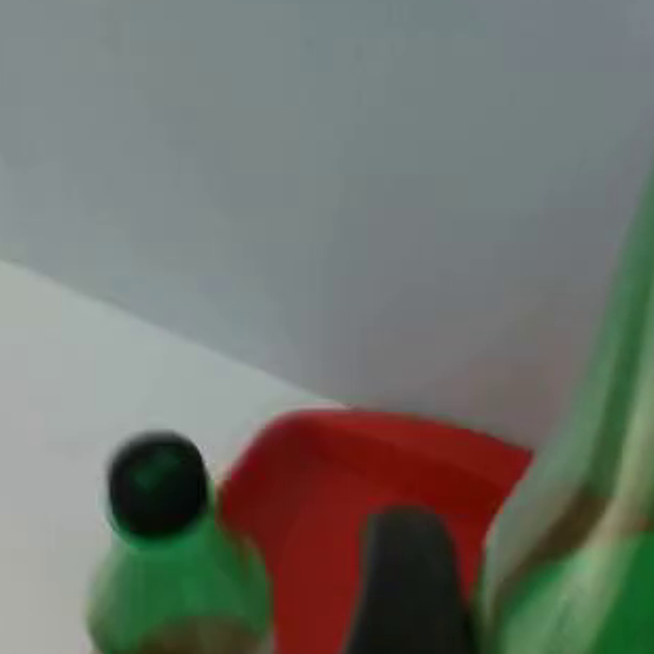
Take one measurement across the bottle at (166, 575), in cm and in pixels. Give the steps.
Physical span ≈ 5.5 cm
Edge pixels: (98, 575), (266, 575)
Apparent span = 266 - 98 = 168 px
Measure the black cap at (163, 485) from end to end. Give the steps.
Physical span ≈ 2.9 cm
Edge pixels: (109, 485), (209, 485)
Apparent span = 209 - 109 = 100 px
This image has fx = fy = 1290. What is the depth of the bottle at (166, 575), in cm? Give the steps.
Depth = focal length * physical span / apparent span = 1290 * 5.5 / 168 = 42.2 cm
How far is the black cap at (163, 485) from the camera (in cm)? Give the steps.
Depth = focal length * physical span / apparent span = 1290 * 2.9 / 100 = 37.4 cm
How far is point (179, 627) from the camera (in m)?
0.408
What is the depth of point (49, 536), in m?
0.623
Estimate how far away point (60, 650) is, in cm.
58.3
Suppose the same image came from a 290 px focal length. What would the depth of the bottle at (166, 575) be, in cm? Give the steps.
Depth = focal length * physical span / apparent span = 290 * 5.5 / 168 = 9.5 cm
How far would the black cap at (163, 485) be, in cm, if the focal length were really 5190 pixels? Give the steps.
Depth = focal length * physical span / apparent span = 5190 * 2.9 / 100 = 150.5 cm
